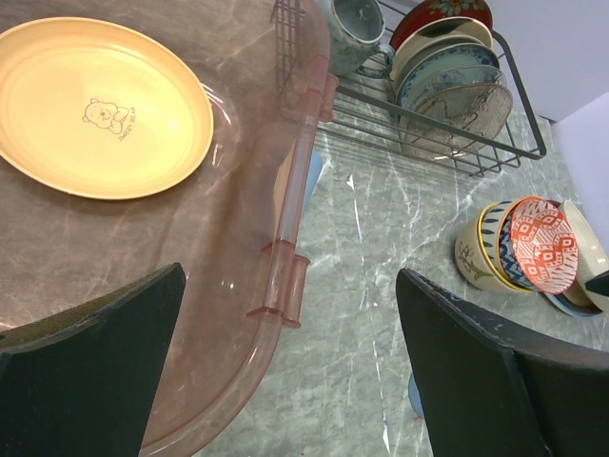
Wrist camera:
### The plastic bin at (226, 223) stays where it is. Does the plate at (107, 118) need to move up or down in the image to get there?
Down.

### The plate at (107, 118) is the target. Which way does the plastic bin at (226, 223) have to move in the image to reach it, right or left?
Left.

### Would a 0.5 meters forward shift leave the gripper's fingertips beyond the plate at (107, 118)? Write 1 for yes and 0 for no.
1

